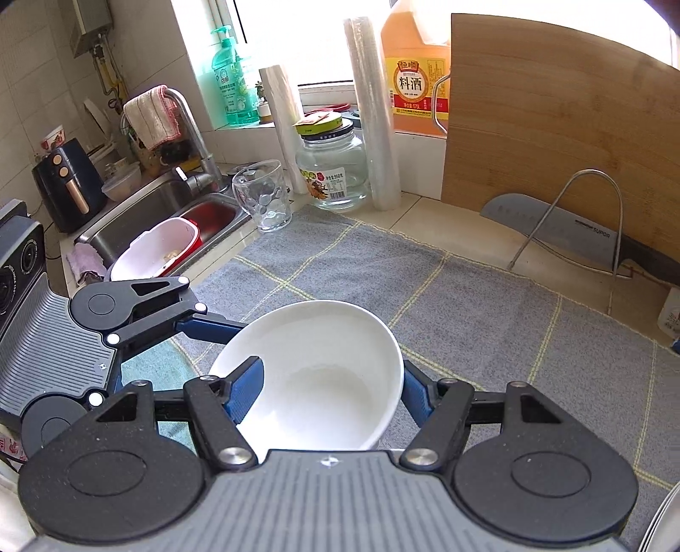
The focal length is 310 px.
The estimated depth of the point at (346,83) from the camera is 22.3 inches.
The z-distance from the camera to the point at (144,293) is 7.2 inches.
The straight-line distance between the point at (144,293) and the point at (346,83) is 23.8 inches.
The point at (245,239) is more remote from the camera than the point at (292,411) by 13.7 inches.
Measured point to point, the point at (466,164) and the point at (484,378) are 9.6 inches apart.
